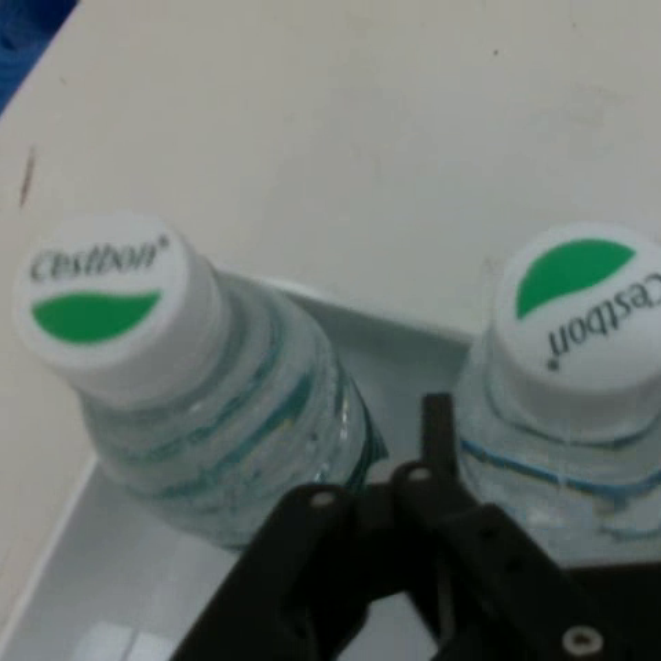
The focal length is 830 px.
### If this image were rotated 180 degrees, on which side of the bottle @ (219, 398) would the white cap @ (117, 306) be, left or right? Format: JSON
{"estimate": "right"}

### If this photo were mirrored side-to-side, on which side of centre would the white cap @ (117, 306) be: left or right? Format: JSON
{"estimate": "right"}

